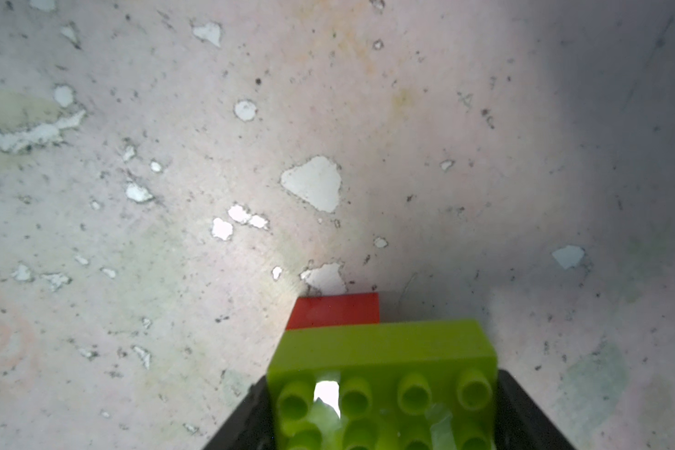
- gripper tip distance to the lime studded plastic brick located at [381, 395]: 0.014 m.
